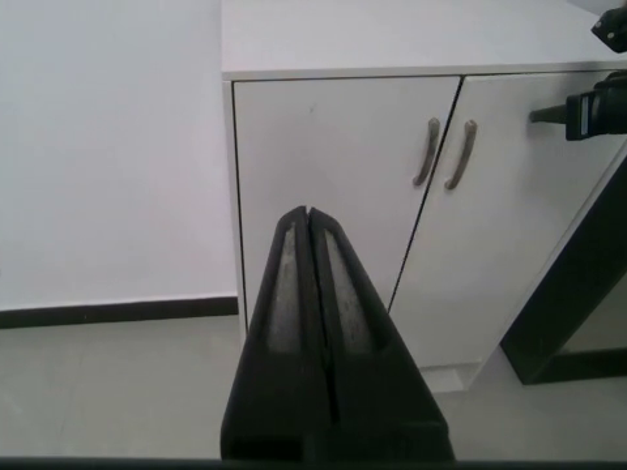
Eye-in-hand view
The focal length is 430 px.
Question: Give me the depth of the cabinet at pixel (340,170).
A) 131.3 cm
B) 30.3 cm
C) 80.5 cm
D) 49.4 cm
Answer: D

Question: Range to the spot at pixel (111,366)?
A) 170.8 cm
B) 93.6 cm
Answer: B

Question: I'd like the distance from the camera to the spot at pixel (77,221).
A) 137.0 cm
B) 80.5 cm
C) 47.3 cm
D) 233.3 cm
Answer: B

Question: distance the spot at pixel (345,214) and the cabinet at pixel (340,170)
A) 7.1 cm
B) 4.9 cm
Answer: A

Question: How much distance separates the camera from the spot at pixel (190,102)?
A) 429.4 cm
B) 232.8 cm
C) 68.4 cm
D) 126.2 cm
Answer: C

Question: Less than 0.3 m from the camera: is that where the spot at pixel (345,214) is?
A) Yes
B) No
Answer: B

